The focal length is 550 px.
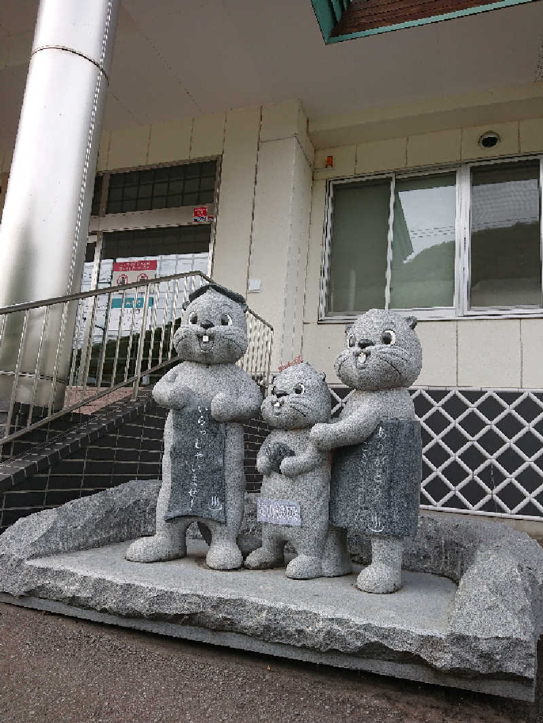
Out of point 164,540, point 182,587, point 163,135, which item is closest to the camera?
point 182,587

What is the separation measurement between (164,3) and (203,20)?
0.43 m

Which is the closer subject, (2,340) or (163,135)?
(2,340)

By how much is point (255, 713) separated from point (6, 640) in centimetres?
116

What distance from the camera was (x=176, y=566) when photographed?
115 inches

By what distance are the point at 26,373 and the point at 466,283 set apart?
15.6 feet

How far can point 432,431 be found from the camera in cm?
575

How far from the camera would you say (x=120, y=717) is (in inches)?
71.1

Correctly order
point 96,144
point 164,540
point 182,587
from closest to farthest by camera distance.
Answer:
point 182,587 → point 164,540 → point 96,144

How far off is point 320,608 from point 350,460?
869 mm

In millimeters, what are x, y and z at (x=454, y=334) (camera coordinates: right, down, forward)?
(2033, -298, 6121)

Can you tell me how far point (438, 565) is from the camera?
339cm

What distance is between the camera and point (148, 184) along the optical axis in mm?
7684

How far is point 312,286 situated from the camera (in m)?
6.98

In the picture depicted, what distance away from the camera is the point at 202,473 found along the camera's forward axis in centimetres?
310

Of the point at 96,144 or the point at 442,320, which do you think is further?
the point at 442,320

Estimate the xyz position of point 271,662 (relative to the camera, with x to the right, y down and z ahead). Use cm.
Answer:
(0, 123, 226)

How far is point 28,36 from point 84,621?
6.76m

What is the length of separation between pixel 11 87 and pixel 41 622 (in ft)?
23.4

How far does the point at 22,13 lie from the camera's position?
6.27m

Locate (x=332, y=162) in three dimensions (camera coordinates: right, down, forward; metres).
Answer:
(0.80, -2.61, 7.21)

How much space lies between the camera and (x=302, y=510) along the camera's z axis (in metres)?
2.90

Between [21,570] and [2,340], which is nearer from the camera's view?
[21,570]
